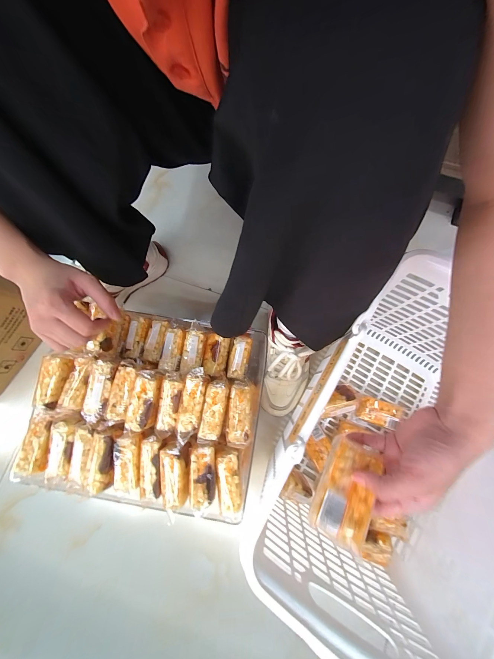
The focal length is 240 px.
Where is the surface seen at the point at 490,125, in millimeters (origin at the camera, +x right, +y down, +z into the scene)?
(125, -104, 121)

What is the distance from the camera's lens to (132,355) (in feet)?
1.35

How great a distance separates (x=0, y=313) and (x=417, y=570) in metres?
0.78

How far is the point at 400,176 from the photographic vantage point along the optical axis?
130 mm

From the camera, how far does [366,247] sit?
18.4 cm

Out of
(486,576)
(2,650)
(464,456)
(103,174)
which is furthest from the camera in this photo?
(2,650)

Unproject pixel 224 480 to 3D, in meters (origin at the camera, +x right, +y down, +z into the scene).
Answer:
(-0.032, 0.215, 0.339)

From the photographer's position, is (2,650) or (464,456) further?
(2,650)

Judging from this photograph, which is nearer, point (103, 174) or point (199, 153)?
point (103, 174)

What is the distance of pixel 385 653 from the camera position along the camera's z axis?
251mm

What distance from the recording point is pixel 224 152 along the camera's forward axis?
0.656 ft

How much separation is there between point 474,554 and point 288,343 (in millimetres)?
365

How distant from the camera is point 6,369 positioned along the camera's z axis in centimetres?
47.8

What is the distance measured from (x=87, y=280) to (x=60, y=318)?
0.06 m

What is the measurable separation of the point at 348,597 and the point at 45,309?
1.604 ft

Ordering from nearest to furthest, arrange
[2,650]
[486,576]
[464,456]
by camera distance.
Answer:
[464,456]
[486,576]
[2,650]

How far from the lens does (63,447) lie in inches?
13.59

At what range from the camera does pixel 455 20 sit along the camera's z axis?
0.286 feet

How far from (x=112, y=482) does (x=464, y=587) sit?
0.48 m

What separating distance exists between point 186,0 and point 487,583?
0.60 metres

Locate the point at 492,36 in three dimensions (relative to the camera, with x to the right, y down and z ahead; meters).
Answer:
(0.093, -0.112, 0.091)

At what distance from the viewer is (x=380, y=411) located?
0.45 m

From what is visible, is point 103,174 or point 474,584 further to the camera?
point 474,584
